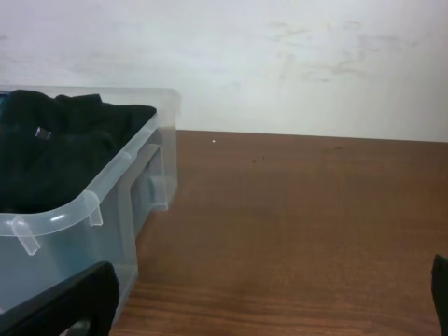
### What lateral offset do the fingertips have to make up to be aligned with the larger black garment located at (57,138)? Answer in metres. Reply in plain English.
Roughly 0.176 meters to the left for the larger black garment located at (57,138).

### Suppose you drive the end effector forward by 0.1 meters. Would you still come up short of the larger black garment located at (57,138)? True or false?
True.

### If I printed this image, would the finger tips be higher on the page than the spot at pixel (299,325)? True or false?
True.

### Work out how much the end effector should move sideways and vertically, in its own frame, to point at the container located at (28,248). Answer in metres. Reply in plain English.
The sideways and vertical offset from the gripper's axis to the container located at (28,248) is 0.140 meters to the left and 0.048 meters down.

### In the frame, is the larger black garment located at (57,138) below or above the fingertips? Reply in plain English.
The larger black garment located at (57,138) appears above the fingertips in the frame.

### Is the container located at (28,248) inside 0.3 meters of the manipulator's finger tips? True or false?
True.

